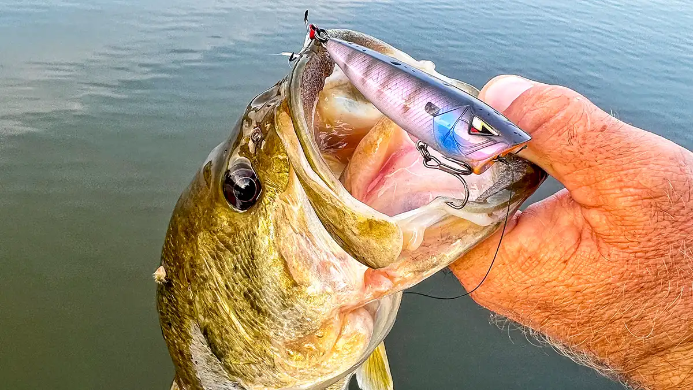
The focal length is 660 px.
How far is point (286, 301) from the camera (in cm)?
26.3
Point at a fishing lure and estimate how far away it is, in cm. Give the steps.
Position in the image: (427, 110)
Edge pixels: (304, 18), (502, 158)
Apparent size = √((502 − 304)² + (158 − 18)²) = 242 px
Real size ≈ 7.5 cm
Depth = focal length × real size ÷ apparent size = 660 × 7.5 ÷ 242 = 20.5 cm
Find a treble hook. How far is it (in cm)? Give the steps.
Position in the image: (447, 170)
Edge pixels: (418, 141), (468, 200)
Apparent size = √((468 − 418)² + (200 − 141)²) = 77 px
Real size ≈ 2.6 cm
Depth = focal length × real size ÷ apparent size = 660 × 2.6 ÷ 77 = 22.3 cm
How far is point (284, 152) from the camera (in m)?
0.244
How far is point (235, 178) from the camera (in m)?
0.262
